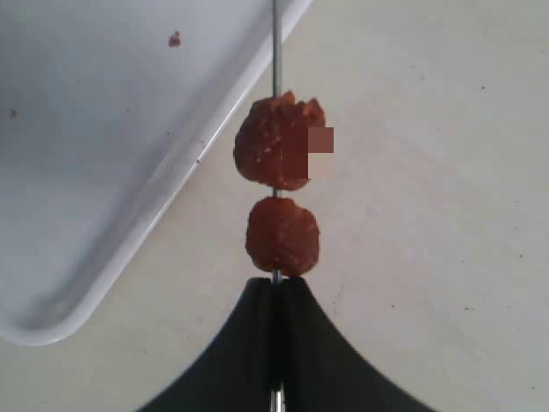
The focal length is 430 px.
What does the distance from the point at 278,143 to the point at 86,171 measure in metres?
0.12

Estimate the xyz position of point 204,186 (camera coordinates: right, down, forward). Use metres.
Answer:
(-0.030, -0.009, 0.186)

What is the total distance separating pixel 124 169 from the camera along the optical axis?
0.19 m

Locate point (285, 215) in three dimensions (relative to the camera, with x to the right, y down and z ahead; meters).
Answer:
(0.003, 0.002, 0.111)

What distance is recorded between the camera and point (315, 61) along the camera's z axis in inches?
7.17

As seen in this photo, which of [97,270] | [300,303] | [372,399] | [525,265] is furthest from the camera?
[97,270]

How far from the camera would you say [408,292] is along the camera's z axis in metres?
0.17

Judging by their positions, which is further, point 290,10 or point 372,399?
point 290,10

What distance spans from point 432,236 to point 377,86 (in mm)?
64

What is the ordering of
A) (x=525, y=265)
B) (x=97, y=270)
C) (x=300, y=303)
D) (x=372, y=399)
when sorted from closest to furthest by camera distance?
(x=372, y=399)
(x=300, y=303)
(x=525, y=265)
(x=97, y=270)

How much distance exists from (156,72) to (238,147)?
10.3 cm

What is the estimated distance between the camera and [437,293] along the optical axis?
16.8 cm

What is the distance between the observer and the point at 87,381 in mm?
189

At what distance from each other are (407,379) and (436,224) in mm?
59

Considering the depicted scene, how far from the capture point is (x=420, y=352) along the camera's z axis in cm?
16.7

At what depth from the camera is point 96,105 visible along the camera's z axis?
19.6 centimetres

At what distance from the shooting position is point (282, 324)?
0.10 metres

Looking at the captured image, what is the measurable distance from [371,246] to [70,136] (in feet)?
0.46

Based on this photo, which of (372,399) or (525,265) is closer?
(372,399)

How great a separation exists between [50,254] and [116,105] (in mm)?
72

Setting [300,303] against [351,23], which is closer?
[300,303]

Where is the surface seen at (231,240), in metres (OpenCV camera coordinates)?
(-0.018, 0.014, 0.183)

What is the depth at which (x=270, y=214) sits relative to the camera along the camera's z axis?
112 mm
